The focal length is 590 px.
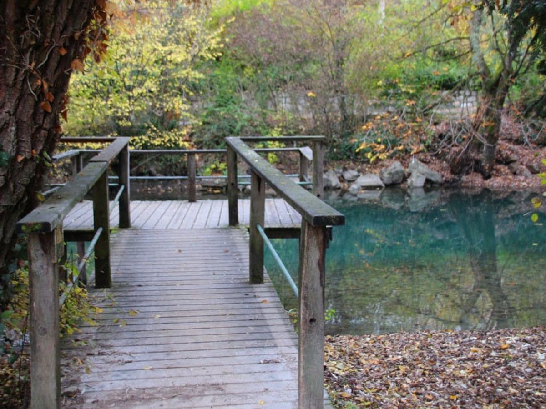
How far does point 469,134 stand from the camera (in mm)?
17510

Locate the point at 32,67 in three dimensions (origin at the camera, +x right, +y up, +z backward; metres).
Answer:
(-1.28, 0.73, -3.13)

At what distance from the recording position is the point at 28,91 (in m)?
3.14

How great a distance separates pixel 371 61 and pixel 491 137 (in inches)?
169

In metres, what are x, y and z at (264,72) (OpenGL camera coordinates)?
(-0.29, 4.33, -19.33)

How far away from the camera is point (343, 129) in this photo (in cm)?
1920

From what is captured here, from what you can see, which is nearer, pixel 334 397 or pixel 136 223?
pixel 334 397

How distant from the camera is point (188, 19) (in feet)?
53.2

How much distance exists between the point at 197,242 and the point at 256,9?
15.2m

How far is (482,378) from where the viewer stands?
5236 millimetres

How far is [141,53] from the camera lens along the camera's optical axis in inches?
607

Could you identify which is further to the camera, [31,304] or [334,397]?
[334,397]

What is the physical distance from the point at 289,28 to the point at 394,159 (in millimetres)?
5452

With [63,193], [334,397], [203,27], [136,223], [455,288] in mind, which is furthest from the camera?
[203,27]

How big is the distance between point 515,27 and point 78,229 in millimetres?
4366

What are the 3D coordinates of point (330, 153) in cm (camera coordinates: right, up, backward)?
(185, 164, -1906)

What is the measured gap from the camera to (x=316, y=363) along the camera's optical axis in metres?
2.77

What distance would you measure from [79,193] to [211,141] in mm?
15456

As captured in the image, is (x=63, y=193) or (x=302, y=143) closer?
(x=63, y=193)

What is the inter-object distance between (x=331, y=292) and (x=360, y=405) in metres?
4.86

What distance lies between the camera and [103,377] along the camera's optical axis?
330 centimetres

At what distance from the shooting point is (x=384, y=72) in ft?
64.1

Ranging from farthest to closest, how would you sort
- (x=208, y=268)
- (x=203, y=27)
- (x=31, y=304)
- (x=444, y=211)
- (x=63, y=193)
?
1. (x=203, y=27)
2. (x=444, y=211)
3. (x=208, y=268)
4. (x=63, y=193)
5. (x=31, y=304)
